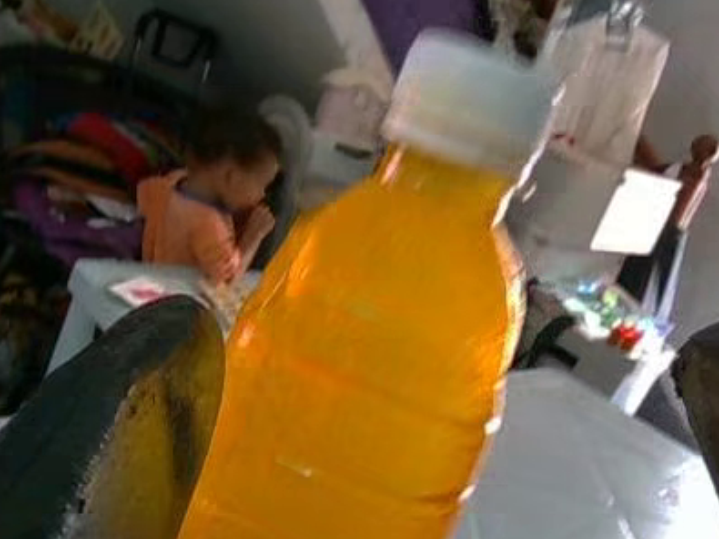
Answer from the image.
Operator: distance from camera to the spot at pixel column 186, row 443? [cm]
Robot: 8.7
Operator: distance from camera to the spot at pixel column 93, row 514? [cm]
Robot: 6.3
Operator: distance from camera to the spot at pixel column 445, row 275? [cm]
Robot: 11.5
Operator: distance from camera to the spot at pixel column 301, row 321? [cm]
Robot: 11.7
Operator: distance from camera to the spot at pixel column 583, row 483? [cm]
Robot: 45.5
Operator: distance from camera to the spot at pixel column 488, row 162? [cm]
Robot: 11.3
